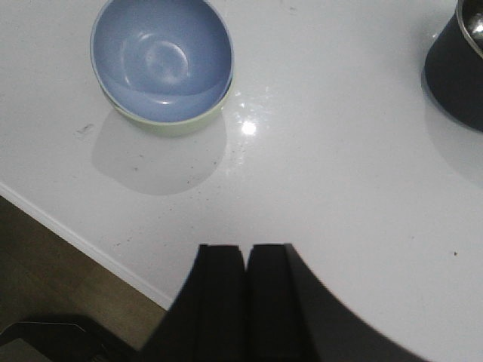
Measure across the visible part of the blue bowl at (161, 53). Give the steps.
Actual size ≈ 13.3 cm
Edges: (92, 64), (232, 64)
Size in the image = 232 − 92 = 140 px
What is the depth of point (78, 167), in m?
0.384
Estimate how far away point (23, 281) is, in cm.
103.1
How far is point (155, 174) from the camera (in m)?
0.386
